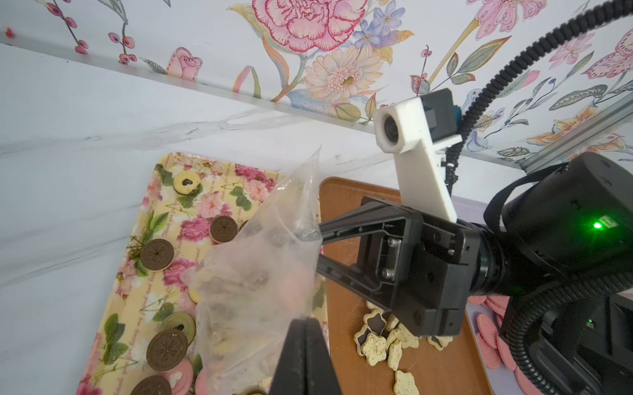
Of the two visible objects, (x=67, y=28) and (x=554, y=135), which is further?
(x=554, y=135)

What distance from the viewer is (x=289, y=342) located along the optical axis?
0.081m

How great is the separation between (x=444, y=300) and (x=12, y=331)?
32.7 cm

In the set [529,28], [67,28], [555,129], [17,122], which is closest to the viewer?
[17,122]

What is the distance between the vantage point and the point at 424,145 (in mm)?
174

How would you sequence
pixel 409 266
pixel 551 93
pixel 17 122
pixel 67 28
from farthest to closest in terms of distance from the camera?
pixel 551 93, pixel 67 28, pixel 17 122, pixel 409 266

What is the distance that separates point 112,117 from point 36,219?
144 mm

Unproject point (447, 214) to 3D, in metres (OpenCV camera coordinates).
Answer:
(0.089, 0.011, 0.178)

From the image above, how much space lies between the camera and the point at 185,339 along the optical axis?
0.225m

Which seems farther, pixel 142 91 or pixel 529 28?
pixel 529 28

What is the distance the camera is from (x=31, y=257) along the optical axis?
22.2cm

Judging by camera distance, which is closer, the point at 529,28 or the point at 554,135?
the point at 529,28

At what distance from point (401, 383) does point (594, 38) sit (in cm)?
63.1

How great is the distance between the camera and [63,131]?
0.284 metres

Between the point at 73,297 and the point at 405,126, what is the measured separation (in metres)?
0.310

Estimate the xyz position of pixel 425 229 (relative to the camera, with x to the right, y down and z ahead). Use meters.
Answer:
(0.073, 0.020, 0.175)

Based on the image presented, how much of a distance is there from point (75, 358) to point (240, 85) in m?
0.399

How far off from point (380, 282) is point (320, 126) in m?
0.348

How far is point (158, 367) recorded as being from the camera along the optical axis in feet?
0.687

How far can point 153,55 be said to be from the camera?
1.254 feet

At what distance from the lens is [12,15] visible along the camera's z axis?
0.317m

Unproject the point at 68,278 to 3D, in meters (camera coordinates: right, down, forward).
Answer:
(-0.230, 0.070, 0.226)

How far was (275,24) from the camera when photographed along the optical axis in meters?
0.372
